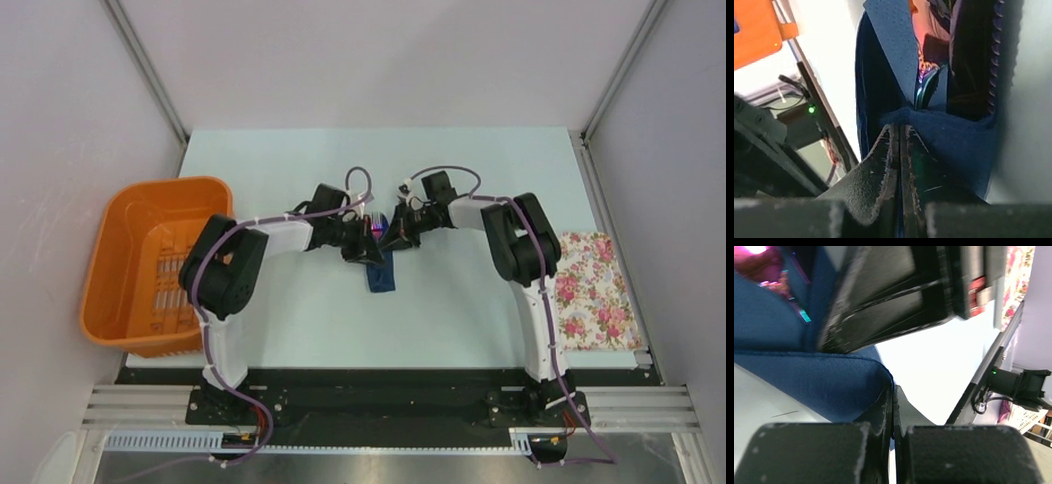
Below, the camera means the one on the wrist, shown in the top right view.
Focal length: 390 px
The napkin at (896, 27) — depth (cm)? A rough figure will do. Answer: About 13 cm.
